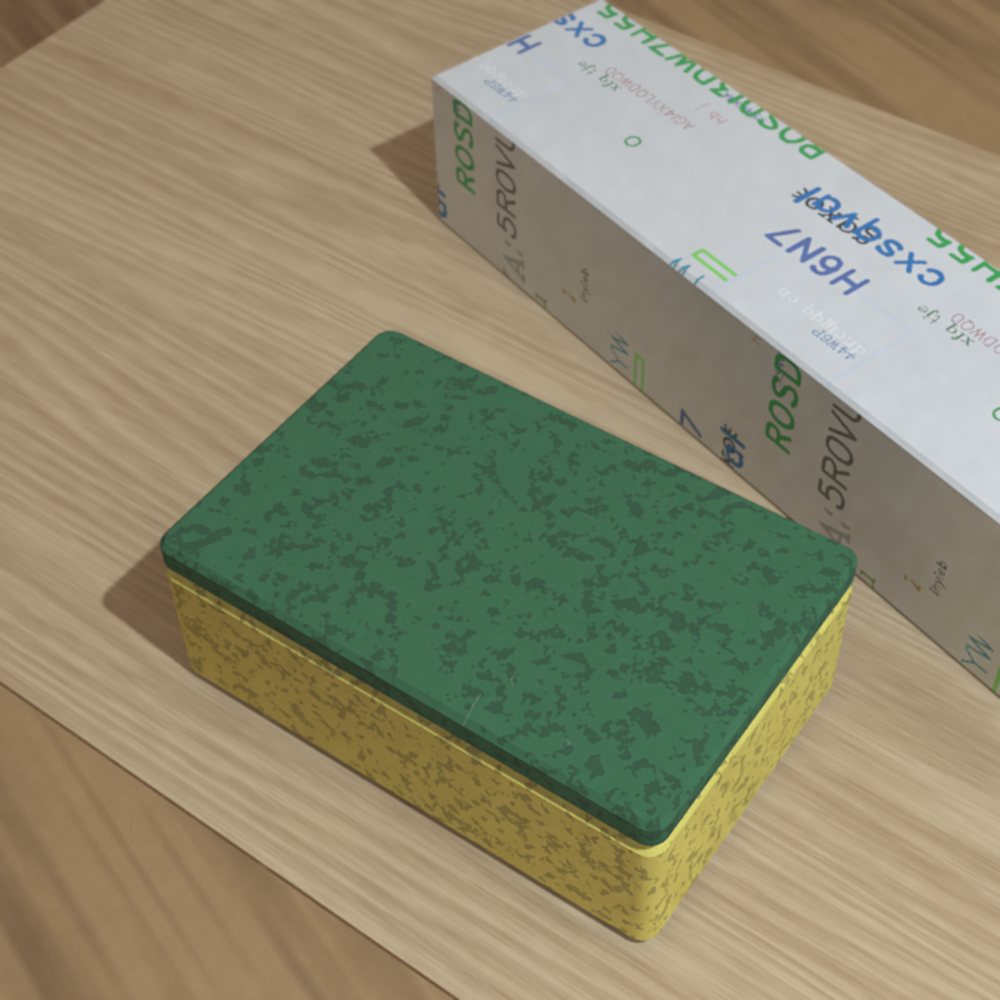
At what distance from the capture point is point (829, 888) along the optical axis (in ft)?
0.904

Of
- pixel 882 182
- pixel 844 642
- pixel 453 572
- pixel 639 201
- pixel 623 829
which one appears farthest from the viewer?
pixel 882 182

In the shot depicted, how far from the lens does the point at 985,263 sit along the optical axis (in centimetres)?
31.5

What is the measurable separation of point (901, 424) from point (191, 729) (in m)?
0.129

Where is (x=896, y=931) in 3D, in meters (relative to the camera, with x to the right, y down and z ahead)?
(0.061, 0.066, 0.270)

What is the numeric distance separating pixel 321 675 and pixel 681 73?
15.4 centimetres

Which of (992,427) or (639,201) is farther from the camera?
(639,201)

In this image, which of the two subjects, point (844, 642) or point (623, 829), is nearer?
point (623, 829)

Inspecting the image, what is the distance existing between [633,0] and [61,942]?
278 millimetres

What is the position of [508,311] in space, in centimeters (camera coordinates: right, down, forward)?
(0.2, -3.9, 36.5)

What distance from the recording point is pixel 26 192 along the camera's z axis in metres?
0.395

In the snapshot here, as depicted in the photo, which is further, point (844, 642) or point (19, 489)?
point (19, 489)

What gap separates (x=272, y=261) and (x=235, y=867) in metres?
0.146

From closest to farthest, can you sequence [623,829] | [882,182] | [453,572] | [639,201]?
[623,829], [453,572], [639,201], [882,182]

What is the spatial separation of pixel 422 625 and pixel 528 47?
0.486ft

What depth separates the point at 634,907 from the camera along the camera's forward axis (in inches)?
10.28

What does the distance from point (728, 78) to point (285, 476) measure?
7.27 inches

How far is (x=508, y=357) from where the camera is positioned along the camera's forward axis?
14.02 inches

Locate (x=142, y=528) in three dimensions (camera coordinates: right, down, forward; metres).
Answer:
(-0.067, 0.005, 0.328)

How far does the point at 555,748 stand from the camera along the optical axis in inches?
9.93

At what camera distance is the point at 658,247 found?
32.0cm

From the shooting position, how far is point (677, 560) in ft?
0.902

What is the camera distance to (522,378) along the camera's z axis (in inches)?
13.86
